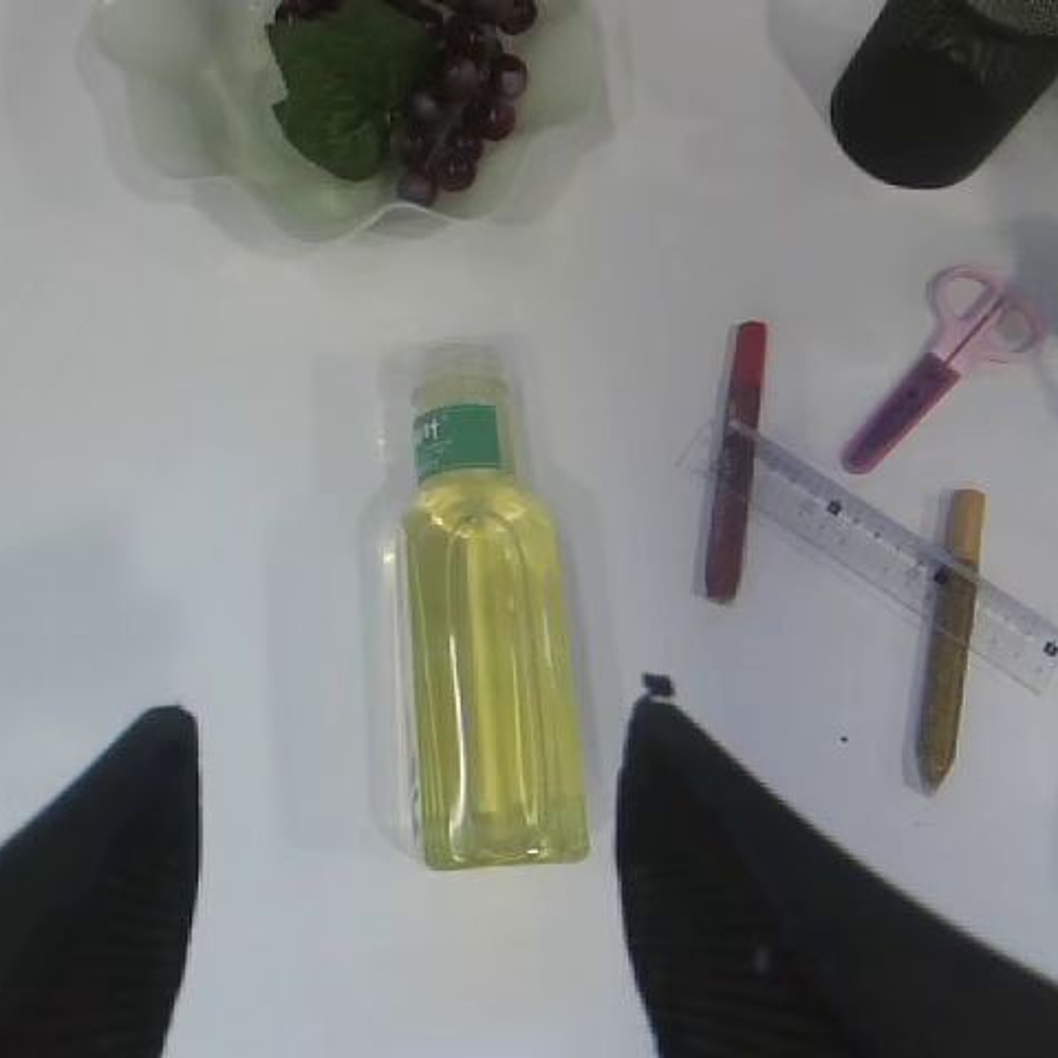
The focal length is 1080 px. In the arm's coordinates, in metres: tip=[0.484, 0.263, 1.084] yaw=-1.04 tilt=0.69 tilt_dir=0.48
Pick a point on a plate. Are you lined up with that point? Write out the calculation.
Plate: pixel (173, 100)
Where the gripper would land if lowered straight down: (363, 837)
Error right in the image ≈ -0.091 m
Error up in the image ≈ 0.315 m
Image right, in the arm's axes = (cos(yaw), sin(yaw)) = (cos(-1.04), sin(-1.04)) = (0.506, -0.862)
Image up, in the arm's axes = (-sin(yaw), cos(yaw)) = (0.862, 0.506)
Move = error right · image right + error up · image up = -0.091 · (0.506, -0.862) + 0.315 · (0.862, 0.506) = (0.225, 0.238) m
New position = tip + move = (0.484, 0.263) + (0.225, 0.238) = (0.709, 0.501) m
Length of the move = √(0.225² + 0.238²) = 0.328 m
Lined up (within 0.02 m)? 0.328 ≥ 0.02, so no
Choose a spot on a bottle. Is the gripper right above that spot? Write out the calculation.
Bottle: pixel (483, 638)
Where the gripper would land if lowered straight down: (363, 837)
Error right in the image ≈ 0.043 m
Error up in the image ≈ 0.071 m
Image right, in the arm's axes = (cos(yaw), sin(yaw)) = (cos(-1.04), sin(-1.04)) = (0.506, -0.862)
Image up, in the arm's axes = (-sin(yaw), cos(yaw)) = (0.862, 0.506)
Move = error right · image right + error up · image up = 0.043 · (0.506, -0.862) + 0.071 · (0.862, 0.506) = (0.083, -0.001) m
New position = tip + move = (0.484, 0.263) + (0.083, -0.001) = (0.567, 0.262) m
Length of the move = √(0.083² + (-0.001)²) = 0.083 m
Lined up (within 0.02 m)? 0.083 ≥ 0.02, so no
